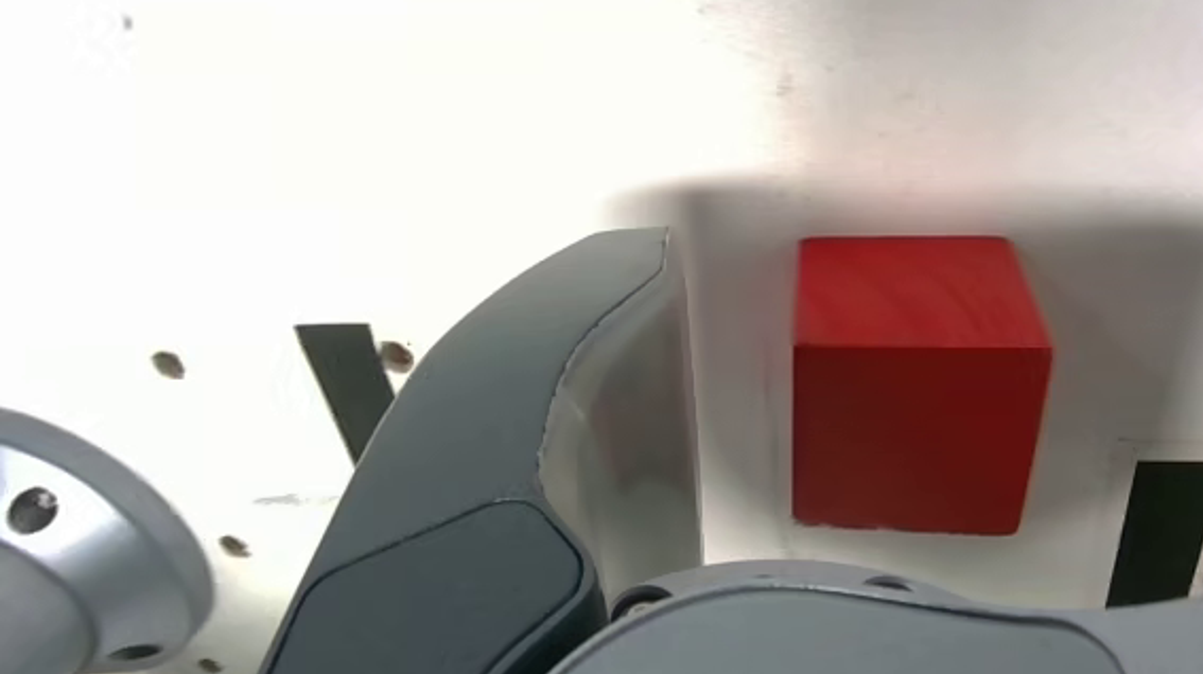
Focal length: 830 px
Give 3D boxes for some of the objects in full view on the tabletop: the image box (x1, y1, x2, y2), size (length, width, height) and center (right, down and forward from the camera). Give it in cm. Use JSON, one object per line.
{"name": "red cube", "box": [794, 237, 1052, 534], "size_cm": [3.8, 3.7, 4.3], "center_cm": [5.5, 0.6, 14.8]}

